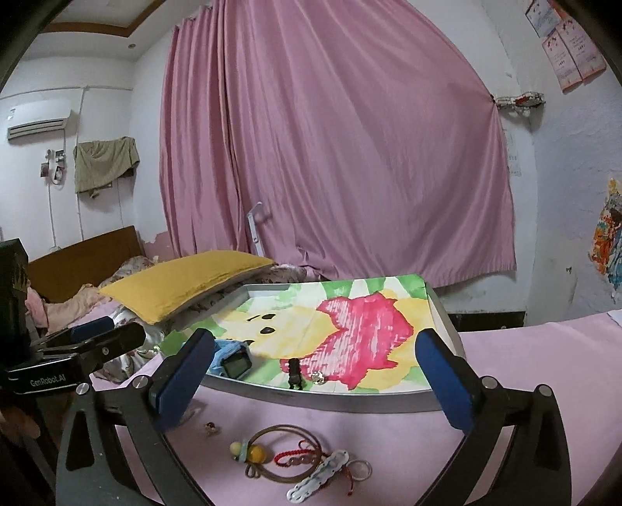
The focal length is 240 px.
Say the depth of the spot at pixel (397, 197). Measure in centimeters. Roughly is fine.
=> About 113 cm
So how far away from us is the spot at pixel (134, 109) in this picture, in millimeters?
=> About 1662 mm
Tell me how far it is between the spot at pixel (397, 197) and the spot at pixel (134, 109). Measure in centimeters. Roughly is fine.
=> About 282 cm
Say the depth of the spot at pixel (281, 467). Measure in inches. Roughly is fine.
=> About 5 in
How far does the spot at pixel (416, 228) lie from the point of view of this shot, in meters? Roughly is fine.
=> About 1.15 m
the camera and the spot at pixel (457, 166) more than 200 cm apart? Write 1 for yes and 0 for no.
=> 0
